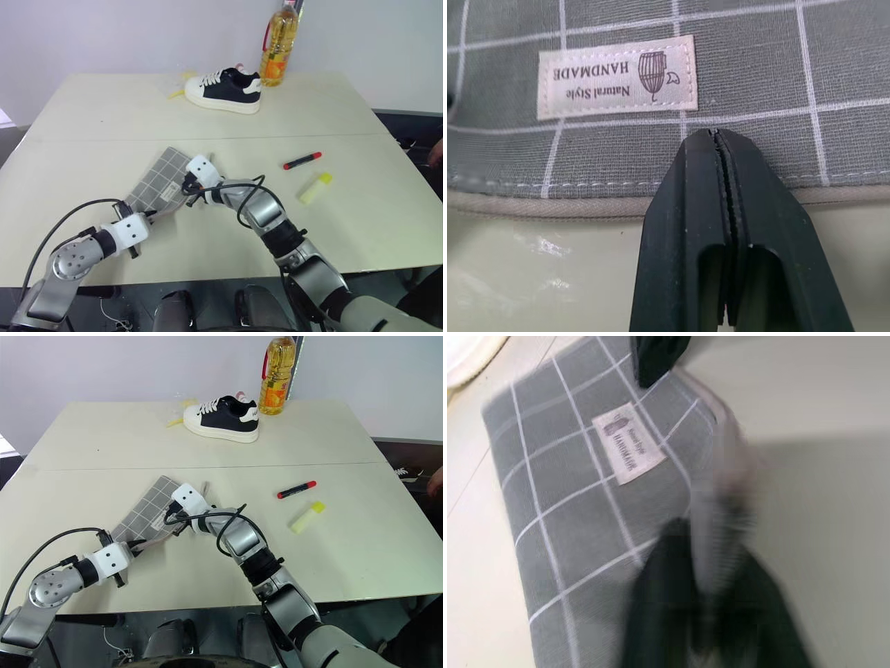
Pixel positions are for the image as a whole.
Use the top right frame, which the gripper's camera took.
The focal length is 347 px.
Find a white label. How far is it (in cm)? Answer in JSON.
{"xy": [618, 76], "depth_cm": 10.9}
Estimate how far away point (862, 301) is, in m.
0.09
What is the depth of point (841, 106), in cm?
9.4
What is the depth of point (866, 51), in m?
0.10
